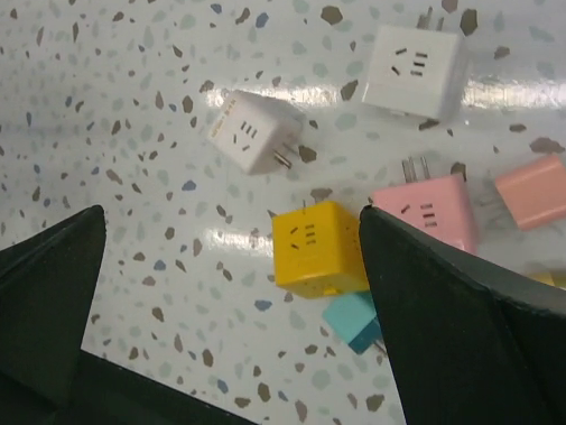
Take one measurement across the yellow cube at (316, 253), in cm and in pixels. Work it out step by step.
True size ~ 7.3 cm
Opposite edges: (309, 206), (323, 294)
Size in pixels = sqrt((323 - 309)**2 + (294 - 206)**2) = 89 px
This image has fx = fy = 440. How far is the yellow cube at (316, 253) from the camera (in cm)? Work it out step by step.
Depth = focal length * true size / size in pixels = 440 * 7.3 / 89 = 36.1 cm
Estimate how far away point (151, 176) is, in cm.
51.0
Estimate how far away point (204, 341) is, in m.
0.477
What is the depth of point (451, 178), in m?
0.297
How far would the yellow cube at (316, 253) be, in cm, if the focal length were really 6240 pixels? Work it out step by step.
Depth = focal length * true size / size in pixels = 6240 * 7.3 / 89 = 511.8 cm
